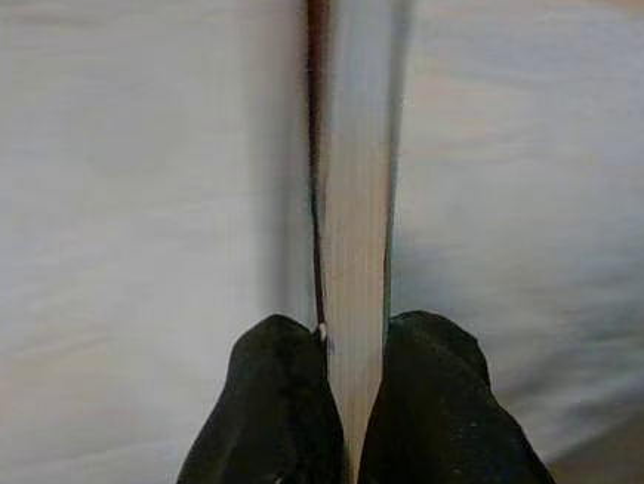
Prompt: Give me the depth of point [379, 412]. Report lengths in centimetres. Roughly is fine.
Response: 7

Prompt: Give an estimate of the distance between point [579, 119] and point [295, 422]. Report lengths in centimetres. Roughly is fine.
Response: 41

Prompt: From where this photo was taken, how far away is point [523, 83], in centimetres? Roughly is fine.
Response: 46

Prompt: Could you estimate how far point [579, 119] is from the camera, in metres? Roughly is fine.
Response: 0.42

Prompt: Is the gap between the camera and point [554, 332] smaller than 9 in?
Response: no

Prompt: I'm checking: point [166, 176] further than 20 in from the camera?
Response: no

